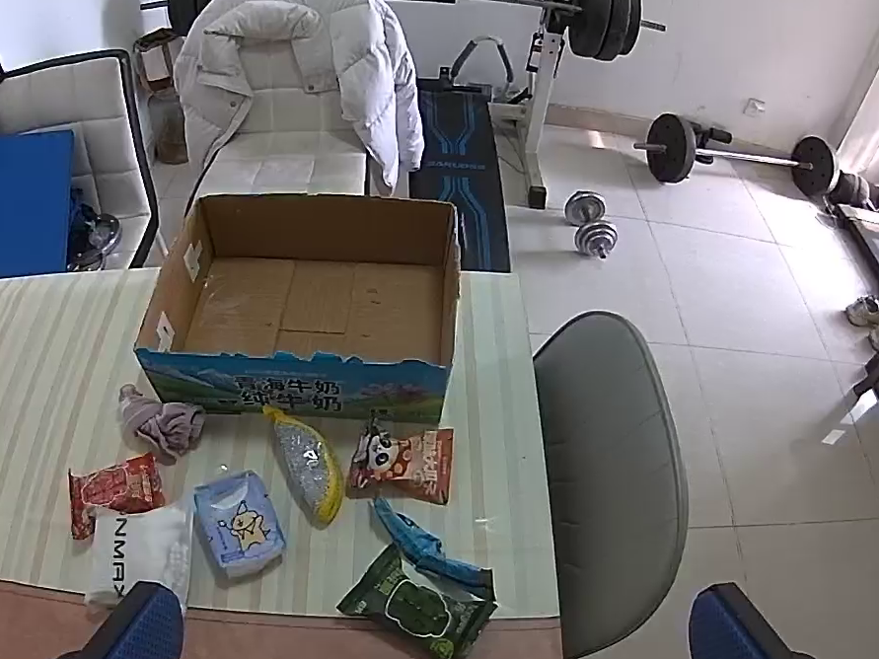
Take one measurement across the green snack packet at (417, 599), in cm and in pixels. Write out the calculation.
Actual span ≈ 11.8 cm
Edge pixels: (367, 569), (477, 636)
Apparent span = √((477 - 367)² + (636 - 569)²) = 129 px
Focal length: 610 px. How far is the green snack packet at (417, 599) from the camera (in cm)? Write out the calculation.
Distance = focal length × actual span / apparent span = 610 × 11.8 / 129 = 55.8 cm
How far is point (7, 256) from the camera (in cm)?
96.4
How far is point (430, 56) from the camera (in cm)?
193.1
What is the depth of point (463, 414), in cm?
65.9
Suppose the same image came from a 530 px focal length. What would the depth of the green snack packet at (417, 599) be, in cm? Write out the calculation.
Distance = focal length × actual span / apparent span = 530 × 11.8 / 129 = 48.5 cm
